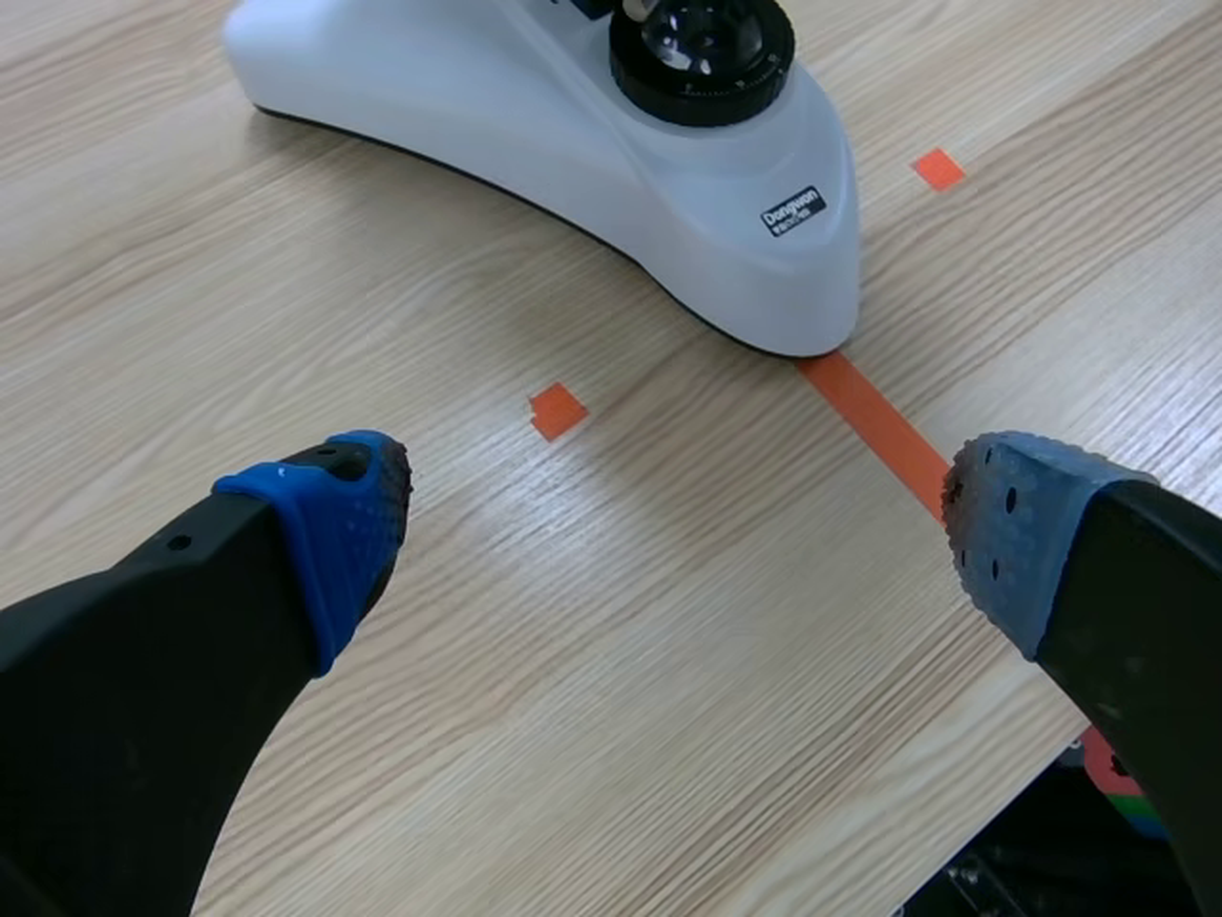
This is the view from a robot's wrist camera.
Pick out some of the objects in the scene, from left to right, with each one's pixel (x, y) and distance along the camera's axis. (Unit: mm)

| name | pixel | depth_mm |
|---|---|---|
| orange tape | [558, 411] | 297 |
| white microscope | [688, 138] | 257 |
| orange tape | [879, 425] | 297 |
| orange tape | [936, 169] | 348 |

